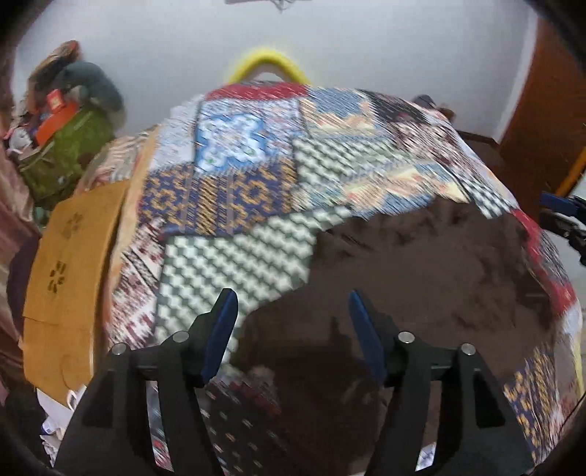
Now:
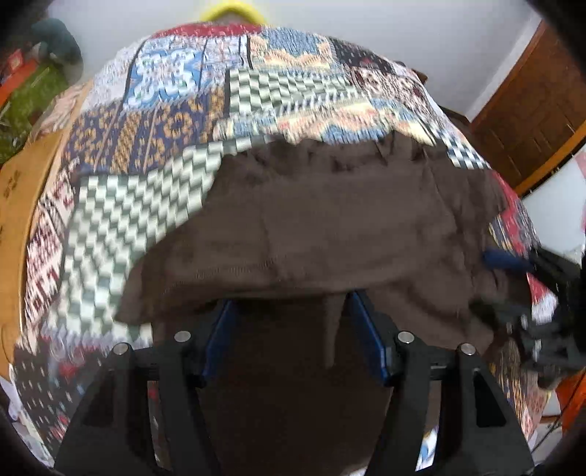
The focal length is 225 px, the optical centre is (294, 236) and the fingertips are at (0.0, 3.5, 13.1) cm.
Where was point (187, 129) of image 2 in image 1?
[265, 197]
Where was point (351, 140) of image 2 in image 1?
[406, 207]
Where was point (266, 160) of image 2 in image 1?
[350, 237]
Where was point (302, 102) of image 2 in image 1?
[360, 171]
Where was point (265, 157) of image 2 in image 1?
[349, 235]
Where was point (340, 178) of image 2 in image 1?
[405, 249]
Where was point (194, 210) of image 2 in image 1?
[294, 273]
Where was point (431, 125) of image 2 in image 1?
[464, 177]
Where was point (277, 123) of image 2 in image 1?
[344, 193]
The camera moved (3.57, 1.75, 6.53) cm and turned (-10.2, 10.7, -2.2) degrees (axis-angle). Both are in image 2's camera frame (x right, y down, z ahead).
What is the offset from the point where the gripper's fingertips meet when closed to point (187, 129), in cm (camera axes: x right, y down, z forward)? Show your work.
Same point in image 1: (265, 197)
Lens distortion: too large to triangulate
Depth ≈ 24.5 cm
Right of the camera ≈ -13.9 cm
Down from the camera ≈ -13.8 cm
Offset = (right, down, depth) − fingertips = (-13.9, -13.8, 24.5) − (0.0, 3.5, 13.1) = (-13.9, -17.3, 11.4) cm
Would the fingertips close on that exact spot? no
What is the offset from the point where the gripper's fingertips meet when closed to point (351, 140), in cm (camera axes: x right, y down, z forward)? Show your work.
Same point in image 1: (406, 207)
Lens distortion: too large to triangulate
Depth ≈ 21.5 cm
Right of the camera ≈ 6.0 cm
Down from the camera ≈ -10.0 cm
Offset = (right, down, depth) − fingertips = (6.0, -10.0, 21.5) − (0.0, 3.5, 13.1) = (6.0, -13.5, 8.4) cm
Would the fingertips close on that exact spot? no
